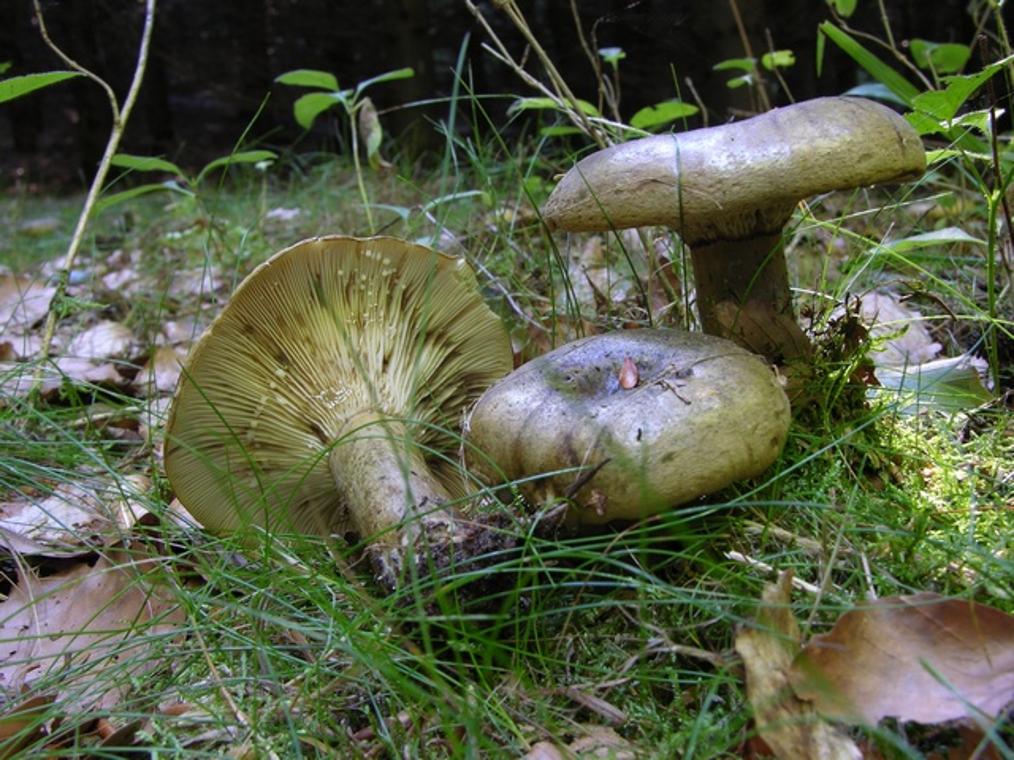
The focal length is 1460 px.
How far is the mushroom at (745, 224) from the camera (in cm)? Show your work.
Edge pixels: (552, 192), (808, 356)
Physical span ~ 9.7 cm
Span in the image = sqrt((808 - 552)**2 + (356 - 192)**2) = 304 px
Depth = focal length * physical span / span in the image = 1460 * 9.7 / 304 = 46.6 cm
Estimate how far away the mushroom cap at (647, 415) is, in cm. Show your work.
Edge pixels: (474, 475), (777, 374)
Physical span ~ 9.1 cm
Span in the image = sqrt((777 - 474)**2 + (475 - 374)**2) = 319 px
Depth = focal length * physical span / span in the image = 1460 * 9.1 / 319 = 41.6 cm
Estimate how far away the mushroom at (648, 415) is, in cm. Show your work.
Edge pixels: (473, 475), (777, 373)
Physical span ~ 9.1 cm
Span in the image = sqrt((777 - 473)**2 + (475 - 373)**2) = 321 px
Depth = focal length * physical span / span in the image = 1460 * 9.1 / 321 = 41.4 cm
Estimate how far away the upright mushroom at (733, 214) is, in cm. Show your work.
Edge pixels: (552, 192), (808, 356)
Physical span ~ 9.7 cm
Span in the image = sqrt((808 - 552)**2 + (356 - 192)**2) = 304 px
Depth = focal length * physical span / span in the image = 1460 * 9.7 / 304 = 46.6 cm
